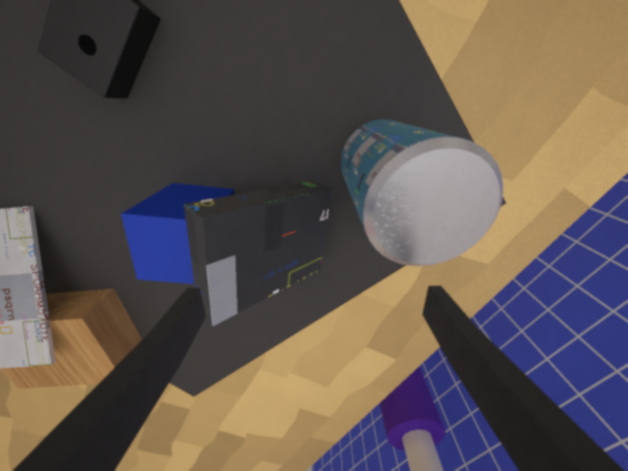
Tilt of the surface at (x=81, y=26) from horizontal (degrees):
0
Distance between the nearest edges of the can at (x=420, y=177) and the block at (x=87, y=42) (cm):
15.8
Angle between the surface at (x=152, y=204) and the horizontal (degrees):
90
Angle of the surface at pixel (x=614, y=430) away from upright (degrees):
0
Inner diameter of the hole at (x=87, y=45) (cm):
1.2
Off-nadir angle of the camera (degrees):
27
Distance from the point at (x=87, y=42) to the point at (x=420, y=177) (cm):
23.4
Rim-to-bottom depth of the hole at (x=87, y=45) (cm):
1.5
